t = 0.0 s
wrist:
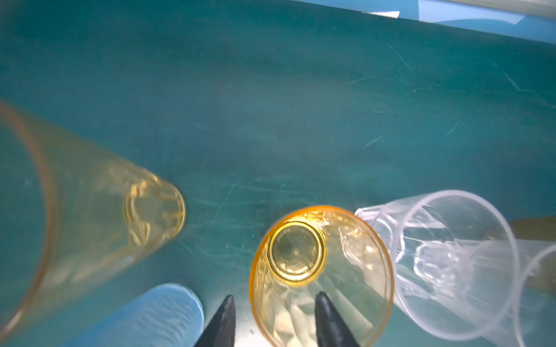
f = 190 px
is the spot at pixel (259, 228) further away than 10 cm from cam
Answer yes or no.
Yes
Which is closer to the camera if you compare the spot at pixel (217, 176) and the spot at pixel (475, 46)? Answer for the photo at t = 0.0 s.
The spot at pixel (217, 176)
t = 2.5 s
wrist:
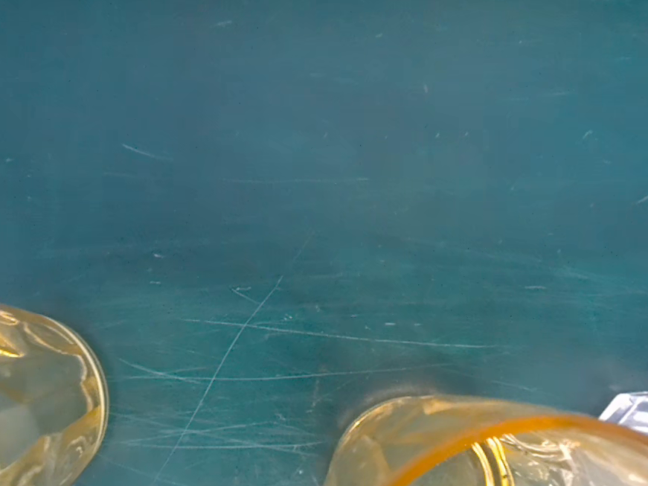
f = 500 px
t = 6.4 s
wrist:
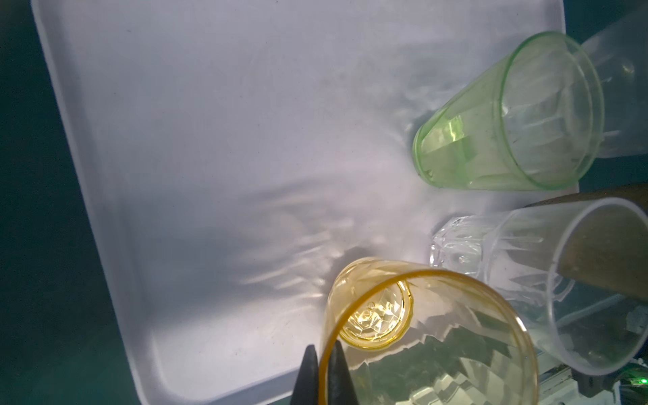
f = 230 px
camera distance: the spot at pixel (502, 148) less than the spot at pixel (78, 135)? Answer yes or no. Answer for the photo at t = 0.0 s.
No
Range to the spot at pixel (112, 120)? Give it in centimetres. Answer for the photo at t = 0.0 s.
19.4 cm
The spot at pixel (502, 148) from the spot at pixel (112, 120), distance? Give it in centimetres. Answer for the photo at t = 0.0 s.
42.7 cm
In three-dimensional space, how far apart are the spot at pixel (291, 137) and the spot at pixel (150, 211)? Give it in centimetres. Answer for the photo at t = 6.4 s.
9.9 cm
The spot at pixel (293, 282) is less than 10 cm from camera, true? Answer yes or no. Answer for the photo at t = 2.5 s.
No
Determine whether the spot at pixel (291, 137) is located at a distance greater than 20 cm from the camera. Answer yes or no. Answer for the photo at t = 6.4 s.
No
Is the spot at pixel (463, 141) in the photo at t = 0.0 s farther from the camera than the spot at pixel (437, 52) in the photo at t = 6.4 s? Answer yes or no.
Yes
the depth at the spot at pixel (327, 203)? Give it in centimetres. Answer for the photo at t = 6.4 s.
16.6 cm
